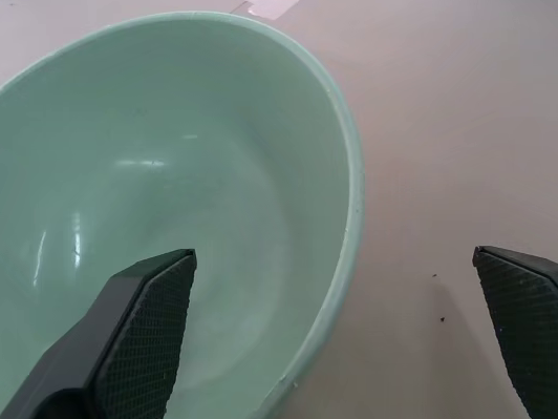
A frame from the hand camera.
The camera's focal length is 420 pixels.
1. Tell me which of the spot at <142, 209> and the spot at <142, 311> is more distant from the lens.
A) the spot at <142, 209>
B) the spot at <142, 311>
A
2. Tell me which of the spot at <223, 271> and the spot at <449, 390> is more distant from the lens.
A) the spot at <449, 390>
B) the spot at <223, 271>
B
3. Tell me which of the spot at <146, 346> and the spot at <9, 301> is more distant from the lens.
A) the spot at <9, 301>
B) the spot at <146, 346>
A
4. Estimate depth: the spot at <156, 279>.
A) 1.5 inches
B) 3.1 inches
B
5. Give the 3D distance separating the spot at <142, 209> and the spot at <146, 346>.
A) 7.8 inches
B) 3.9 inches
B
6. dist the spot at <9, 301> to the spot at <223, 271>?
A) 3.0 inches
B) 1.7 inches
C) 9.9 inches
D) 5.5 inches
A
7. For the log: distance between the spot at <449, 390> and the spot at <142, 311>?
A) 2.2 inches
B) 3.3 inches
B
